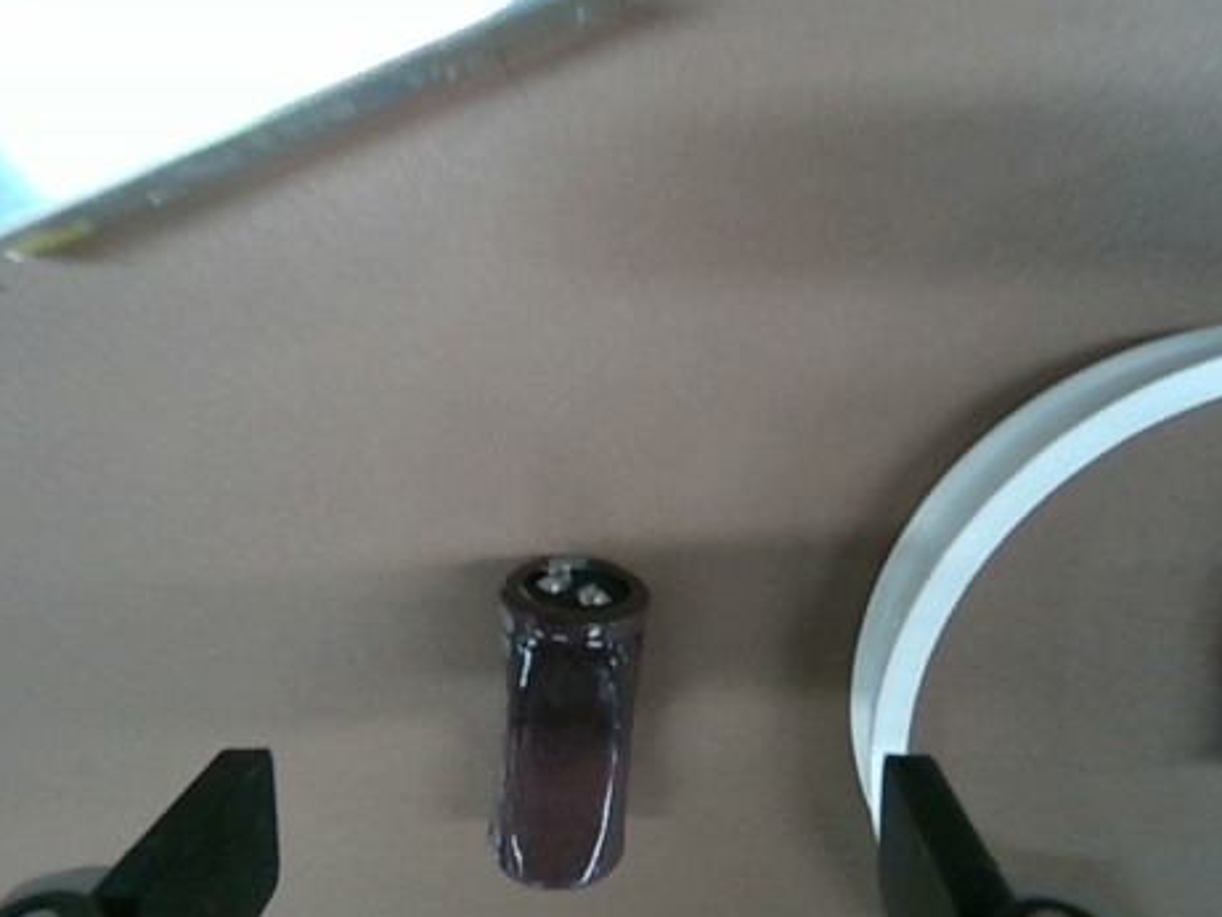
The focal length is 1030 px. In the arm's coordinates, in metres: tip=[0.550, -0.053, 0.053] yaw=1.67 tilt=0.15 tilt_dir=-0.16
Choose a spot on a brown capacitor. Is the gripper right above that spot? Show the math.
Brown capacitor: pixel (571, 722)
Where the gripper would land: (595, 700)
Offset right in the image ≈ -0.004 m
Offset up in the image ≈ -0.005 m
Image right, in the arm's axes = (cos(yaw), sin(yaw)) = (cos(1.67), sin(1.67)) = (-0.099, 0.995)
Image up, in the arm's axes = (-sin(yaw), cos(yaw)) = (-0.995, -0.099)
Move = offset right × image right + offset up × image up = -0.004 × (-0.099, 0.995) + (-0.005) × (-0.995, -0.099) = (0.005, -0.003) m
Target = tip + move = (0.550, -0.053) + (0.005, -0.003) = (0.555, -0.056) m
Length of the move = √(0.005² + (-0.003)²) = 0.006 m
Lined up (within 0.02 m)? 0.006 < 0.02, so yes
